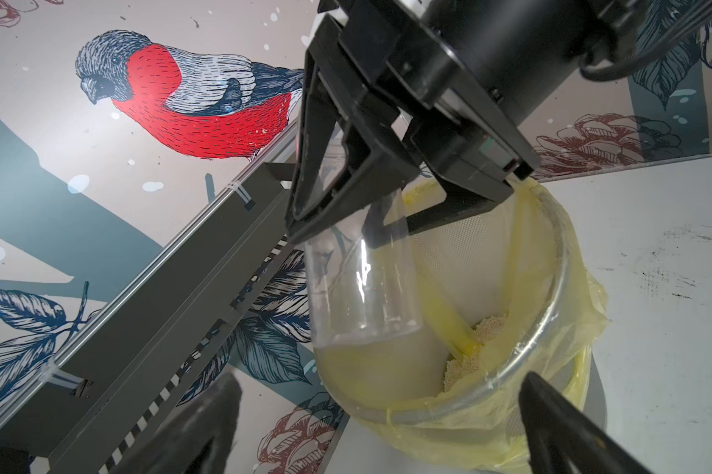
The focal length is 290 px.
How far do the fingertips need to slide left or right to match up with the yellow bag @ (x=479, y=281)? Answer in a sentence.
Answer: Seen from the wrist camera, the yellow bag @ (x=479, y=281) is offset from the fingertips by 158 mm right.
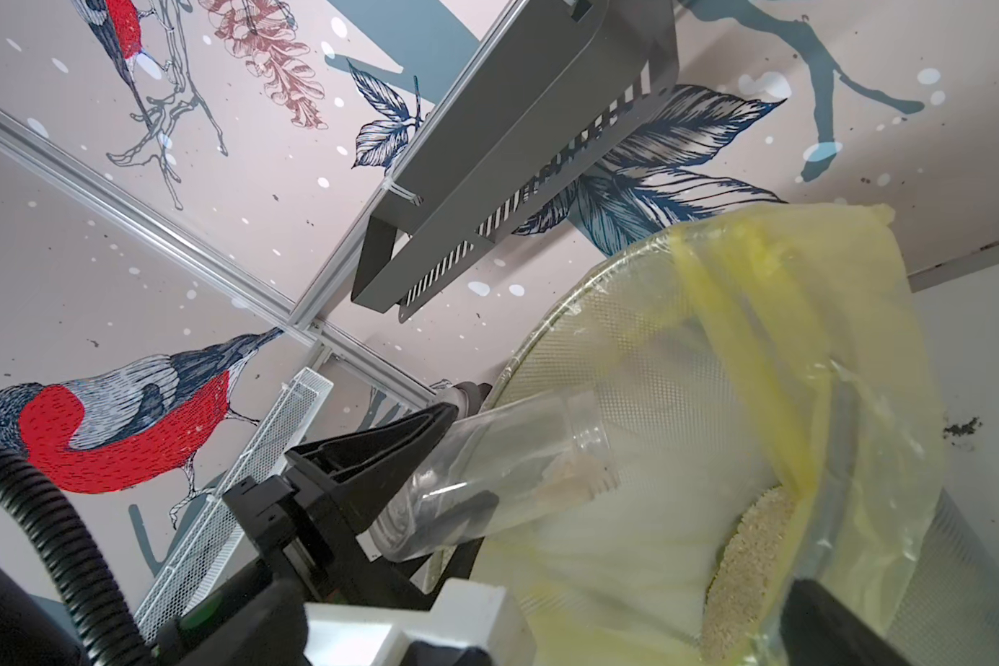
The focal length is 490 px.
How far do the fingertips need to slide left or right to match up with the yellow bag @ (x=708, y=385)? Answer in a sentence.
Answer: Seen from the wrist camera, the yellow bag @ (x=708, y=385) is offset from the fingertips by 123 mm right.
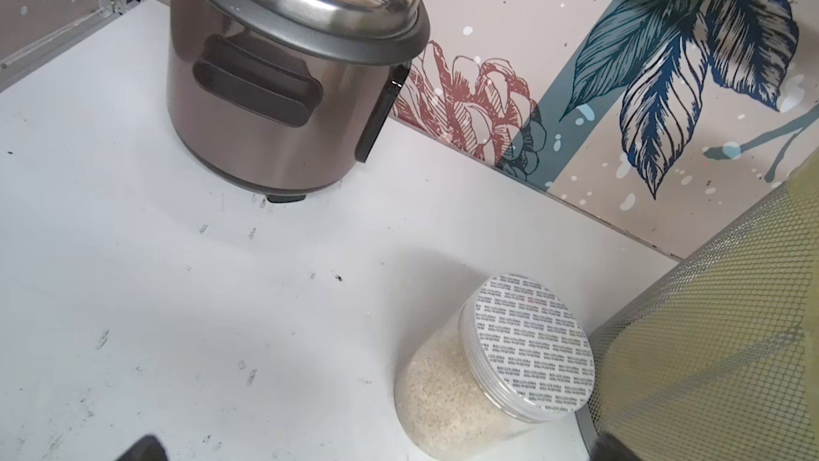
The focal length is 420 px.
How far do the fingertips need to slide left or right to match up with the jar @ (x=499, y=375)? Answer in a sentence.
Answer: Seen from the wrist camera, the jar @ (x=499, y=375) is offset from the fingertips by 69 mm right.
